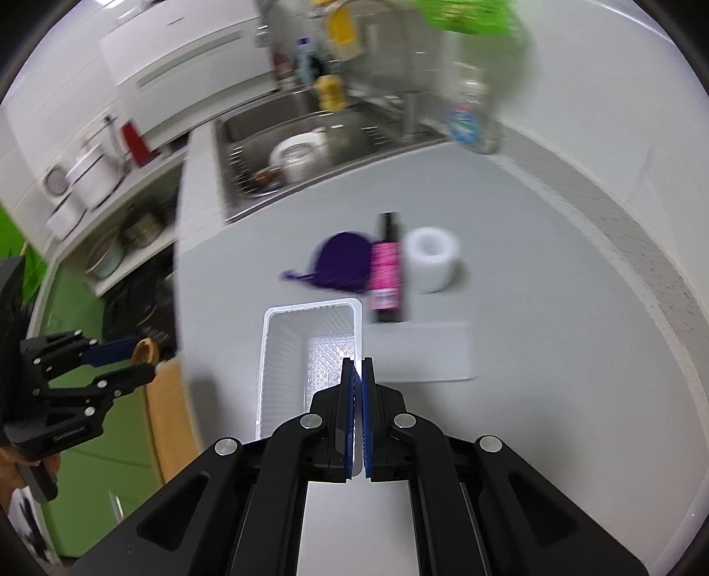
For the pink label at pixel [385, 254], the width is 1.0 in.
In this photo, of the white plastic tub at pixel [306, 343] and the pink label at pixel [385, 254], the one closer to the camera is the white plastic tub.
The Euclidean distance from the white plastic tub at pixel [306, 343] to the pink label at pixel [385, 254] measures 5.2 in.
